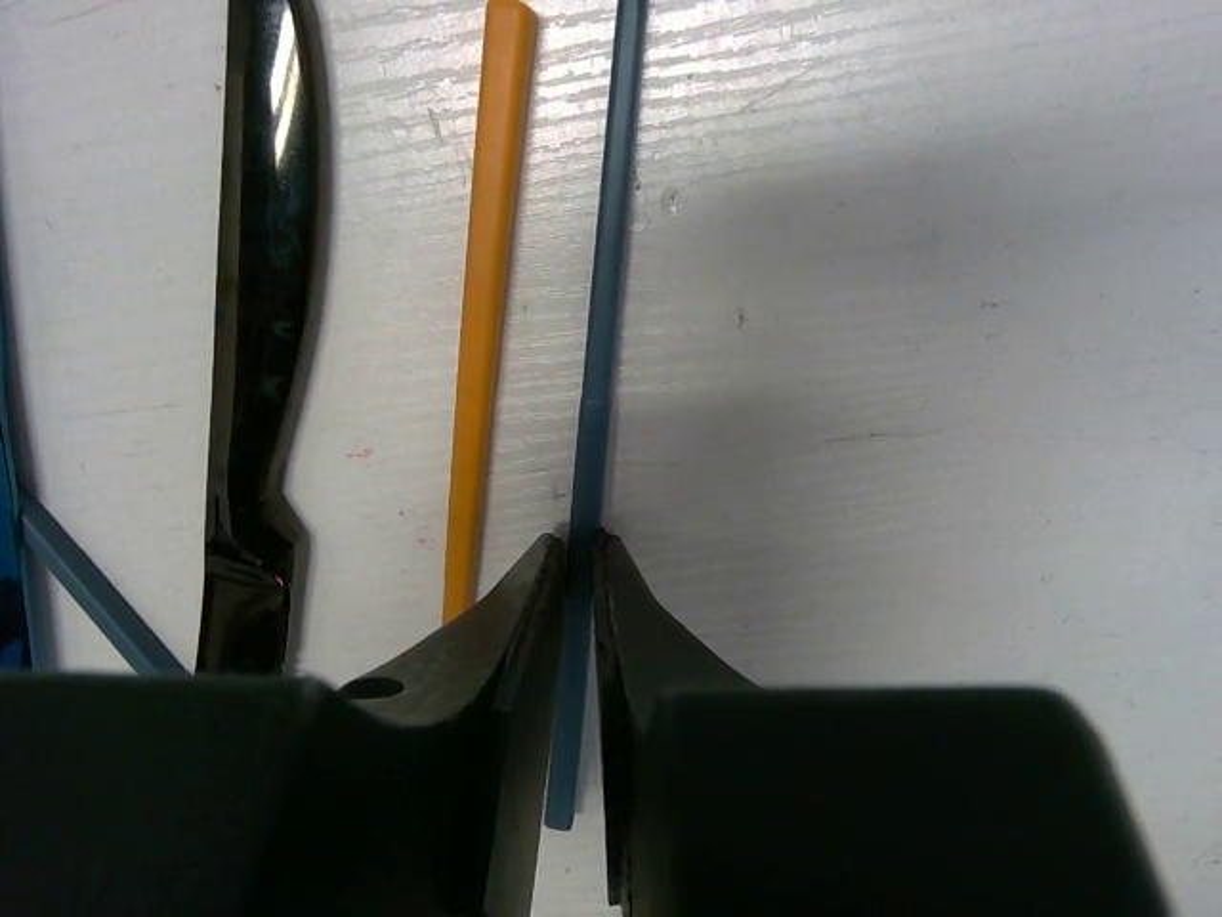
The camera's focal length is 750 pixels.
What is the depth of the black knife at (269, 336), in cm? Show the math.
True size ≈ 1.6 cm
Edge pixels: (216, 334), (302, 338)
Apparent size = sqrt((302 - 216)^2 + (338 - 334)^2) = 86 px
Depth = focal length * true size / apparent size = 750 * 1.6 / 86 = 14.0 cm
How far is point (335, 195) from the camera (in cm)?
12.8
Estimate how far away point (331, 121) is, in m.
0.123
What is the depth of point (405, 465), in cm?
14.6
